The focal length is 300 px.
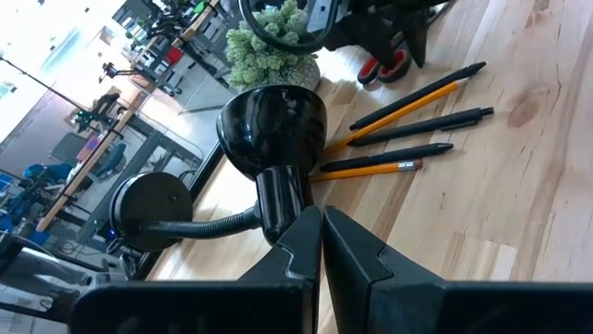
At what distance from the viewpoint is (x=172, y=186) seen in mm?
492

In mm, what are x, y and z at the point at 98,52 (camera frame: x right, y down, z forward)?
(-2316, -1355, 3442)

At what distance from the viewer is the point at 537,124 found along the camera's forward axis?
223mm

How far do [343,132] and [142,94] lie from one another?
3.75 metres

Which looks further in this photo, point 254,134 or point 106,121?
point 106,121

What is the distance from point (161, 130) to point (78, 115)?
0.88 metres

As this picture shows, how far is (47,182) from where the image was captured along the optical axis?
290.1 centimetres

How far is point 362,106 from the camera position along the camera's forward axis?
0.38 metres

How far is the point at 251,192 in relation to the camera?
1.469 feet

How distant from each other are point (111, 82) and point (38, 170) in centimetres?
124.0

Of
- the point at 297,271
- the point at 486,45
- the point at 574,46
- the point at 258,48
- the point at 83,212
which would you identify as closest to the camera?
the point at 297,271

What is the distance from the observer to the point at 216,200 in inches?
19.87

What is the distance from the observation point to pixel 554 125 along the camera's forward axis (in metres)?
0.22

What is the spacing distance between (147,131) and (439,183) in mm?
3381

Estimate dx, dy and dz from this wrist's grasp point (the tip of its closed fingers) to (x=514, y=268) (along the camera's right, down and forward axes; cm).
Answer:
(12.4, 4.2, 7.5)

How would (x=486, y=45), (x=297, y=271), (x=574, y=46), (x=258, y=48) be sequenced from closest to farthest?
(x=297, y=271) → (x=574, y=46) → (x=486, y=45) → (x=258, y=48)

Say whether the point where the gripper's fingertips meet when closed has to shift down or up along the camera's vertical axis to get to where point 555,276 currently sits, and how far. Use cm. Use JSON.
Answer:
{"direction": "down", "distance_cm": 4.3}

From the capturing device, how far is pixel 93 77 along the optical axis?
3.43m

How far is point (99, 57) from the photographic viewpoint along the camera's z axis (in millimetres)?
3457

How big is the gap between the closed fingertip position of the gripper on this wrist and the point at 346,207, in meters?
0.20

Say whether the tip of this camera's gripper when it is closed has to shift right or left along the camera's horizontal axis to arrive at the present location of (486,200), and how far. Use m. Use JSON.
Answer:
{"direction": "right", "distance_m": 0.128}

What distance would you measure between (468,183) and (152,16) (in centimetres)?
407.0

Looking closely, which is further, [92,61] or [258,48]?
[92,61]

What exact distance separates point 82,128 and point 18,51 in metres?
0.98

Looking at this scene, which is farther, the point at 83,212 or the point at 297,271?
the point at 83,212

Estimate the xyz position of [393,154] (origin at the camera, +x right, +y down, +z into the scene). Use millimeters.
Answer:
(92, -14, 291)

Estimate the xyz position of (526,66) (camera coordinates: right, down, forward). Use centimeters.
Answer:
(19.8, -8.9, 25.7)
